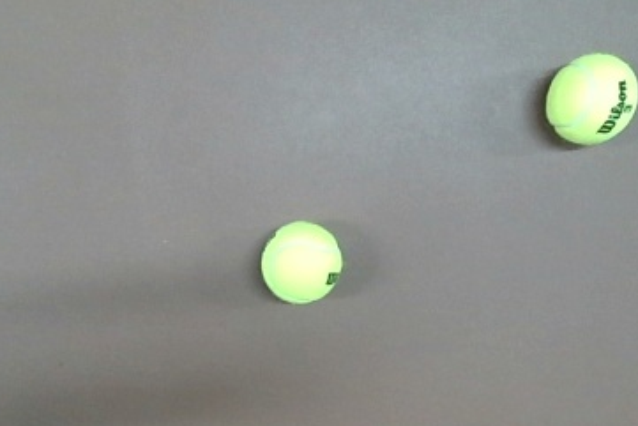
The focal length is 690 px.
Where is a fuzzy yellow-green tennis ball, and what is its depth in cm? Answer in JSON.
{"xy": [594, 92], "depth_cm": 52.3}
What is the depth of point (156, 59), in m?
0.577
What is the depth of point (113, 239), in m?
0.608
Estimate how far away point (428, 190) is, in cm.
59.4
